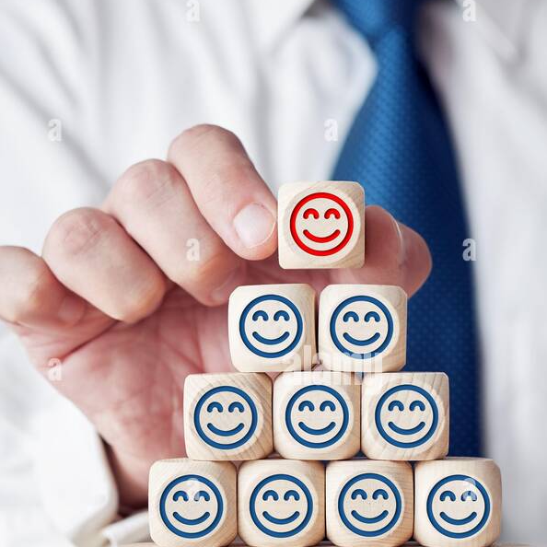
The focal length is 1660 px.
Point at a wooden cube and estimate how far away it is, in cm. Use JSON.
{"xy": [368, 503], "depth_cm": 41.5}
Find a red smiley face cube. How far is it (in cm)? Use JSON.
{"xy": [321, 225], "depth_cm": 43.8}
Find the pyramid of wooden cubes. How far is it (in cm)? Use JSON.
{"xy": [323, 473], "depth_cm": 41.9}
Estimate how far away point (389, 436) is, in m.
0.42
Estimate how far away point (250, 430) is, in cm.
42.2
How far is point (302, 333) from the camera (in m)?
0.43
